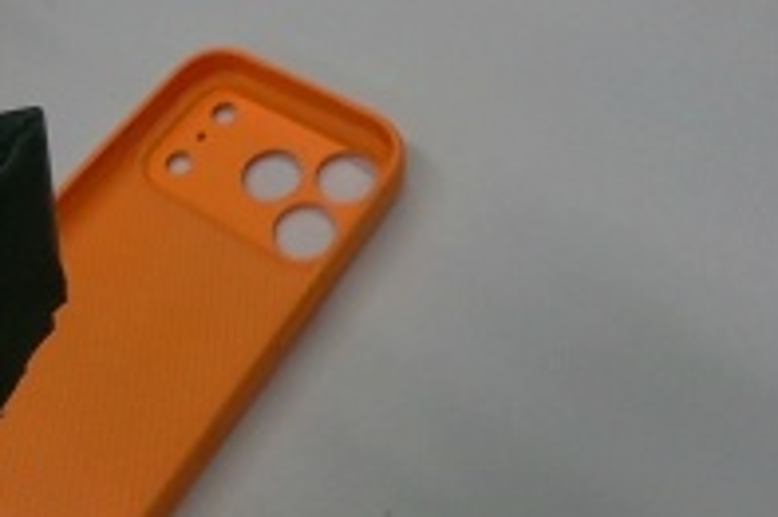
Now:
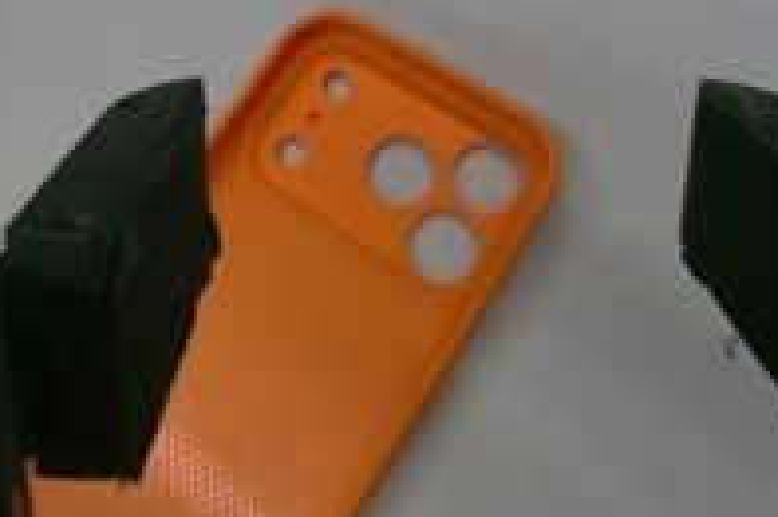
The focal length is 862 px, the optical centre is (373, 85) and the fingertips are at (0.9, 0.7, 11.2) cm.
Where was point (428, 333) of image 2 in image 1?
[284, 300]
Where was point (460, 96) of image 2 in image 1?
[326, 113]
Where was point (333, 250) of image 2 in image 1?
[207, 237]
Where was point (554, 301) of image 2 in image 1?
[403, 271]
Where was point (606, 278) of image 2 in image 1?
[447, 254]
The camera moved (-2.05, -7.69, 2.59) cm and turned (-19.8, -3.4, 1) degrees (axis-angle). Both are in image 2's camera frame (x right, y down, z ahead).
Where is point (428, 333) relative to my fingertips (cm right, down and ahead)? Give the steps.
Same point in image 1: (284, 300)
Lens distortion: small
Without the rotation = (284, 300) rotated by (19.8, 3.4, -1) degrees = (339, -2)
Shift in y = -2 − 333 = -335 px
Pixels from centre = -2 − 85 = -87 px
Depth = (focal length × move down − pixels from centre × move ahead) ÷ shift = (862 × (-7.69) − (-87) × 2.59) ÷ (-335) = (-6628.78 − (-225.33)) ÷ (-335) = -6403.45 ÷ (-335) = 19.1 cm
Right of the camera = (x − centre x) × depth ÷ focal length = (428 − 373) × 19.1 ÷ 862 = 1.2 cm
Down from the camera = (y − centre y) × depth ÷ focal length = (333 − 85) × 19.1 ÷ 862 = 5.5 cm
From the fingertips = (right, down, depth) − fingertips = (1.2, 5.5, 19.1) − (0.9, 0.7, 11.2) = (0.3, 4.8, 7.9) cm
Is that point where the fingertips would close? no
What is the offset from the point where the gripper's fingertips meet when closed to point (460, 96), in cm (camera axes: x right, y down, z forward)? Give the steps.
Same point in image 1: (326, 113)
Lens distortion: small
Without the rotation = (326, 113) rotated by (19.8, 3.4, -1) degrees = (374, -194)
Shift in y = -194 − 96 = -290 px
Pixels from centre = -194 − 85 = -279 px
Depth = (focal length × move down − pixels from centre × move ahead) ÷ shift = (862 × (-7.69) − (-279) × 2.59) ÷ (-290) = (-6628.78 − (-722.61)) ÷ (-290) = -5906.17 ÷ (-290) = 20.4 cm
Right of the camera = (x − centre x) × depth ÷ focal length = (460 − 373) × 20.4 ÷ 862 = 2.1 cm
Down from the camera = (y − centre y) × depth ÷ focal length = (96 − 85) × 20.4 ÷ 862 = 0.3 cm
From the fingertips = (right, down, depth) − fingertips = (2.1, 0.3, 20.4) − (0.9, 0.7, 11.2) = (1.2, -0.4, 9.2) cm
Is that point where the fingertips would close? no
